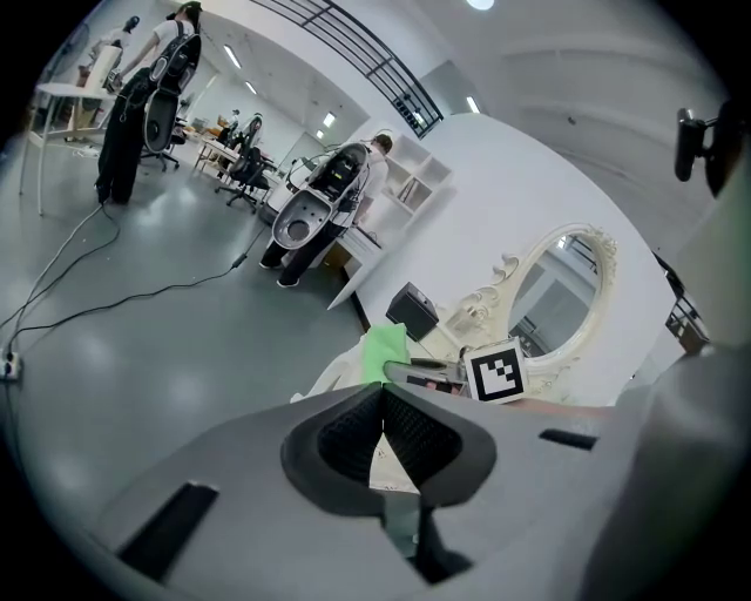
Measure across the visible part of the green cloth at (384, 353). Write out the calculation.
Physical span ≈ 7.2 cm
Endpoints: (363, 355), (407, 352)
Apparent span = √((407 - 363)² + (355 - 352)²) = 44 px
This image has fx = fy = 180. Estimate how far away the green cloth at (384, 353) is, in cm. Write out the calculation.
Distance = focal length · physical span / apparent span = 180 · 7.2 / 44 = 29.5 cm
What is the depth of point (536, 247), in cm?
46.6
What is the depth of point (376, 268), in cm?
209.5
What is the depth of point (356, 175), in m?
1.119
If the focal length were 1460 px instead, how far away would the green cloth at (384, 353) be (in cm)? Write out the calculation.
Distance = focal length · physical span / apparent span = 1460 · 7.2 / 44 = 238.9 cm
